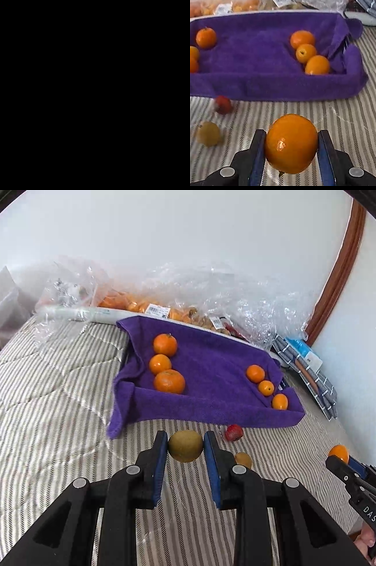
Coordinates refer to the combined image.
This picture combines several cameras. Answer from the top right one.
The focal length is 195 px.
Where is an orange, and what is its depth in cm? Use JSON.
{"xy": [290, 142], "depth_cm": 10.1}
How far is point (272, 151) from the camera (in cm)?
10.2
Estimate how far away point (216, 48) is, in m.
0.35
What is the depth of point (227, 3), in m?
0.47
